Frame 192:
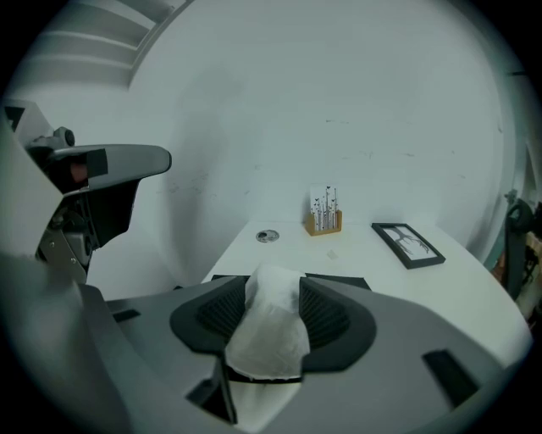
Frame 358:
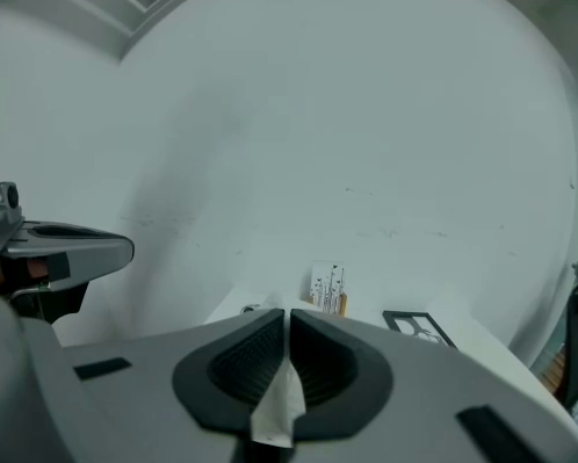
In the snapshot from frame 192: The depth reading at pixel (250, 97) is 282 millimeters.
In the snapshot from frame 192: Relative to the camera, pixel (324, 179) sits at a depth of 343 millimeters.
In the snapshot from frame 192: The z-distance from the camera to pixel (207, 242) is 521 millimeters.
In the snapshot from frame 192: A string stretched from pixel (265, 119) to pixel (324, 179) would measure 237 millimeters.
